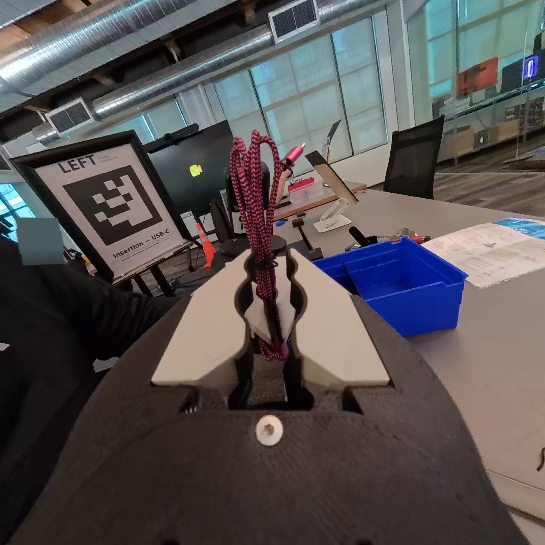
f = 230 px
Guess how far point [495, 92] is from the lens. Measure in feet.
12.8
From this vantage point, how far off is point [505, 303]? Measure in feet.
1.3
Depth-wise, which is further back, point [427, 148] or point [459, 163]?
point [459, 163]
